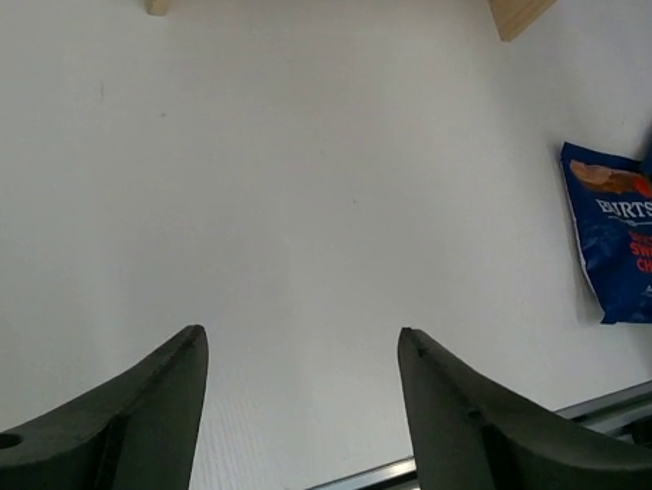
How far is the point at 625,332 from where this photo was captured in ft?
1.859

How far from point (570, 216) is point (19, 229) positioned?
0.513m

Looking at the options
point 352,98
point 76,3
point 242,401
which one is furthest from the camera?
point 352,98

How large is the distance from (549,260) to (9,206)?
47.6 cm

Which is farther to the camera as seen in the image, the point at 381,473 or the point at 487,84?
the point at 487,84

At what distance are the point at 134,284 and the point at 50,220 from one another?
2.80 inches

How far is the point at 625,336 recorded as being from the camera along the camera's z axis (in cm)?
56.5

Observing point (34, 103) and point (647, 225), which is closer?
point (34, 103)

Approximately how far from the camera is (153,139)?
420 millimetres

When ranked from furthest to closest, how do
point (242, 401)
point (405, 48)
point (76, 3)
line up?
point (405, 48), point (76, 3), point (242, 401)

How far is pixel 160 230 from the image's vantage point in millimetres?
400

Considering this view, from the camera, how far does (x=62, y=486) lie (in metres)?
0.059

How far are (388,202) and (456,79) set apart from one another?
17.5 cm

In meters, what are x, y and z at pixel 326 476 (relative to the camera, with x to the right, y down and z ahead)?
(0.000, 0.170, 0.396)

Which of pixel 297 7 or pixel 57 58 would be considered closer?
pixel 57 58

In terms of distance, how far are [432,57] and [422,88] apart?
4.3cm

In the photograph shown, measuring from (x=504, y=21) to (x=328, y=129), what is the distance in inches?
10.87

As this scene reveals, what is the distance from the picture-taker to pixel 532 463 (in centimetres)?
6.1

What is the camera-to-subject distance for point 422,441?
4.69 inches

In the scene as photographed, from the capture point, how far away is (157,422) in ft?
0.309

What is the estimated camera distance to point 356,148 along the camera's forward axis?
0.495m

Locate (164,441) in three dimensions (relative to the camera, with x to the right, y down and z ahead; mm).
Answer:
(-30, 36, 99)

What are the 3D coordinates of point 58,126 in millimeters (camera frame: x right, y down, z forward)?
(-193, -85, 394)
